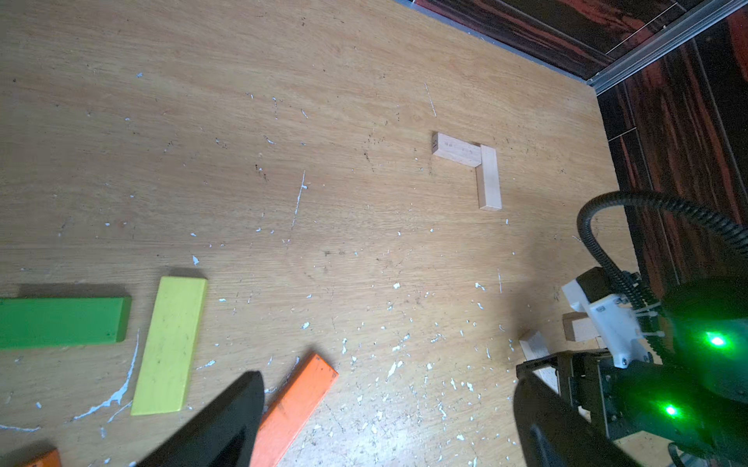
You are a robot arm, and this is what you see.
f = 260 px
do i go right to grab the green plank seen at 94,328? No
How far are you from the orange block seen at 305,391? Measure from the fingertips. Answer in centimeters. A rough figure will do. 16 cm
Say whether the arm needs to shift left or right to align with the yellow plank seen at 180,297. Left
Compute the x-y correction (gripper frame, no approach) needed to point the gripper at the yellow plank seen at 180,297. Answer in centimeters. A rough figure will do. 16 cm to the left / 4 cm down
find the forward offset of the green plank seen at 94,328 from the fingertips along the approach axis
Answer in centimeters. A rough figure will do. 7 cm
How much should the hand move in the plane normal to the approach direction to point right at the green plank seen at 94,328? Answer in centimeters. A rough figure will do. 20 cm to the left / 5 cm down
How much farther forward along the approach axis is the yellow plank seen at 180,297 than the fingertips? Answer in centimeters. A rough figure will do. 10 cm
